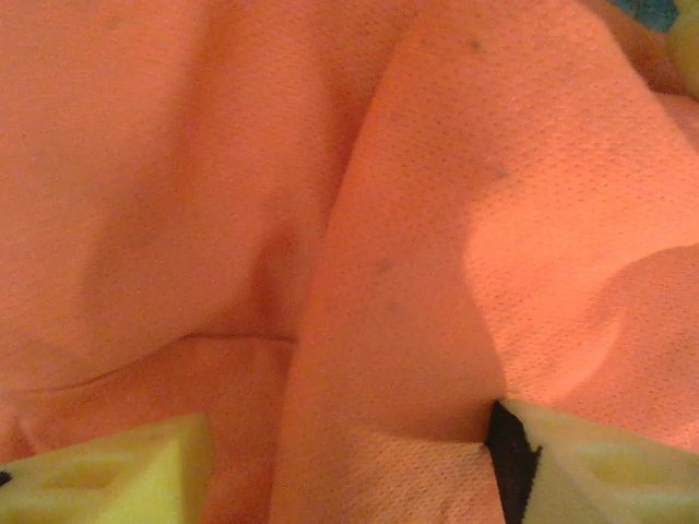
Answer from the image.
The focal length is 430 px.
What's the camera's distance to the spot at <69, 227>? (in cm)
9.2
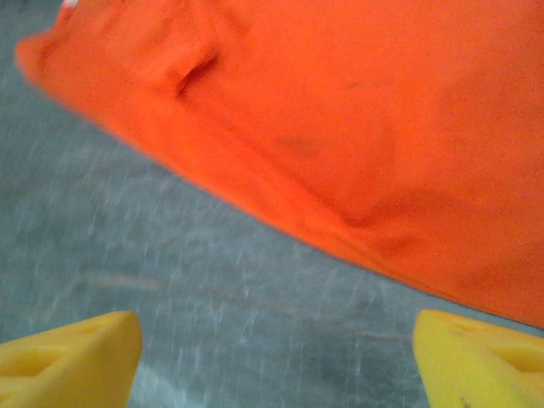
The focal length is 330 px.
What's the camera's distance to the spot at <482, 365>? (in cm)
6.4
